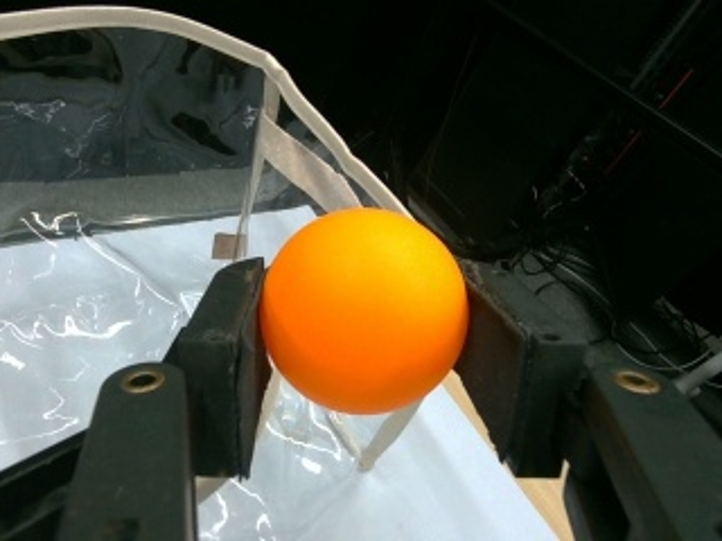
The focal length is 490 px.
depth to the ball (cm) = 8.1
